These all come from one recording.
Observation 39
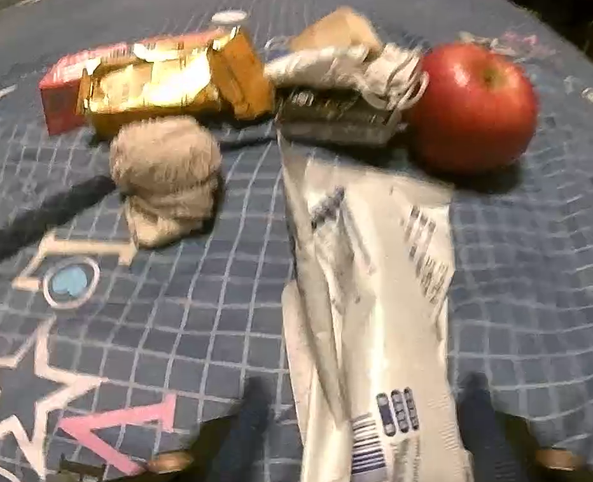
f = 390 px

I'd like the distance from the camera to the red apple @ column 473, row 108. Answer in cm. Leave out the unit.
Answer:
16.4
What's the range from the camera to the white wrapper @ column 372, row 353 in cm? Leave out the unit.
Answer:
9.3
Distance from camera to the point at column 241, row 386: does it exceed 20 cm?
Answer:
no
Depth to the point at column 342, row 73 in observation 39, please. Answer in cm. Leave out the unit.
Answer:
19.2
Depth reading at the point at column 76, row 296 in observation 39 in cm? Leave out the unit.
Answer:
14.3
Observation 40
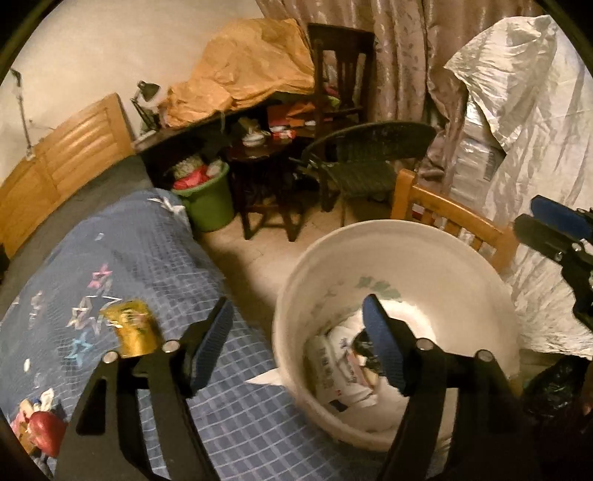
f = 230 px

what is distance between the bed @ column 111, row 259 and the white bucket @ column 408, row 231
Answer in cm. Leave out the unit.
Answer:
50.8
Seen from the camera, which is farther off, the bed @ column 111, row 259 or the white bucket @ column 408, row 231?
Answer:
bed
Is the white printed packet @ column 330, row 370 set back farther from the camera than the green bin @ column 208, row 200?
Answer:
no
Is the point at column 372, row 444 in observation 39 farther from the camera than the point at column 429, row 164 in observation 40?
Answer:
no
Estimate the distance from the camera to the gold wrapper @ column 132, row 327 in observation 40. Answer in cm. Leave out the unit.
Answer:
18.1
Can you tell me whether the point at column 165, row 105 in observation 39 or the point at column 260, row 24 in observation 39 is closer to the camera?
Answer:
point at column 165, row 105 in observation 39
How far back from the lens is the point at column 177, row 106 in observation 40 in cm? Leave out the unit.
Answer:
105.0
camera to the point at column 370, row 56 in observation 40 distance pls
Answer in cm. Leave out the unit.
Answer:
77.1
